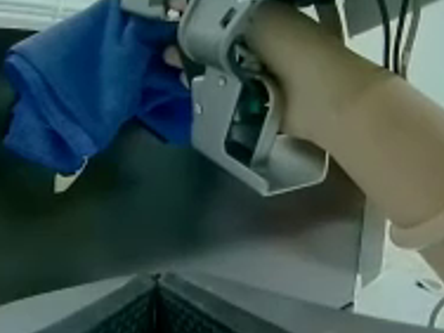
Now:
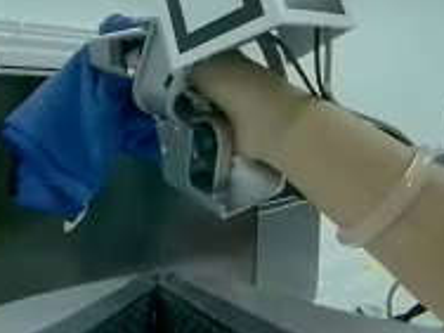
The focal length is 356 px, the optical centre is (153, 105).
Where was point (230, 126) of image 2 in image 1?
moved
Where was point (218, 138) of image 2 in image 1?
moved
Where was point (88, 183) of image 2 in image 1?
moved
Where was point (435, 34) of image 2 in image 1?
out of view
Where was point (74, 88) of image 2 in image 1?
moved
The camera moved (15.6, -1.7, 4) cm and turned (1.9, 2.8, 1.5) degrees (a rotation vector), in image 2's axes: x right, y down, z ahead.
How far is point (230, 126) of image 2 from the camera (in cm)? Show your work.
Match in image 1: it moved, so can't triangulate
Depth ≈ 22.4 cm
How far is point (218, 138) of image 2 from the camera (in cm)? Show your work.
Match in image 1: it moved, so can't triangulate
Depth ≈ 21.8 cm
